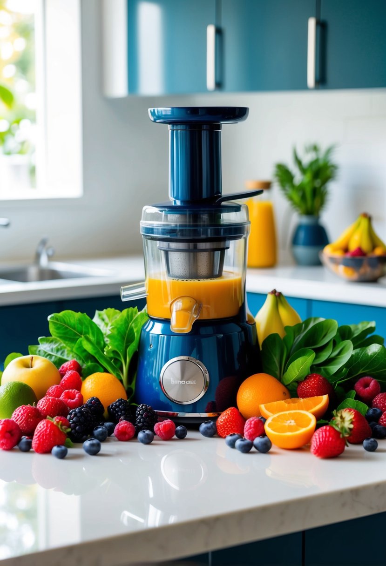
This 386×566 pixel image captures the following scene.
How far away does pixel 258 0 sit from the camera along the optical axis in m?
2.93

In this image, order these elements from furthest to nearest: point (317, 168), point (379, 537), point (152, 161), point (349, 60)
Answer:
1. point (152, 161)
2. point (317, 168)
3. point (349, 60)
4. point (379, 537)

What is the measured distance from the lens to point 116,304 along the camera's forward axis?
2.93 metres

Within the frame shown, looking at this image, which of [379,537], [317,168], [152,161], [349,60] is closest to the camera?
[379,537]

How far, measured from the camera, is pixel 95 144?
3594mm

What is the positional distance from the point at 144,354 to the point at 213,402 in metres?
0.14

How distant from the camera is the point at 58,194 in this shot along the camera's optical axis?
363 cm

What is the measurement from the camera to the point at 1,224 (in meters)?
2.99

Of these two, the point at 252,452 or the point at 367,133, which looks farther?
the point at 367,133

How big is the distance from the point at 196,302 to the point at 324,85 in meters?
1.74

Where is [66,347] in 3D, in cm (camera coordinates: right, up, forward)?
(-23, -12, 144)

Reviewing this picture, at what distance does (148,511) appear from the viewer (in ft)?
2.99

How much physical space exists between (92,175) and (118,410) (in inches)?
98.6

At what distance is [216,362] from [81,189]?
8.09 feet

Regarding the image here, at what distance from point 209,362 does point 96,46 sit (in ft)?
8.51

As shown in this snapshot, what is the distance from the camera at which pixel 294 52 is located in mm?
2834

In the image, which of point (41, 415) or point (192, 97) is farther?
point (192, 97)

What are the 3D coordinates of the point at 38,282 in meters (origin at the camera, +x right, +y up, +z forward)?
(-0.61, 0.00, 3.09)

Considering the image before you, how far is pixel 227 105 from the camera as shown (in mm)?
3840

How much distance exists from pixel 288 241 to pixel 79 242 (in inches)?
38.2

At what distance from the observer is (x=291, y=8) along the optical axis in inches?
111

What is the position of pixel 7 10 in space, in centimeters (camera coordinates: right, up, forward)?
(-84, 123, 352)

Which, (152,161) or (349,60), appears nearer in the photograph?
(349,60)
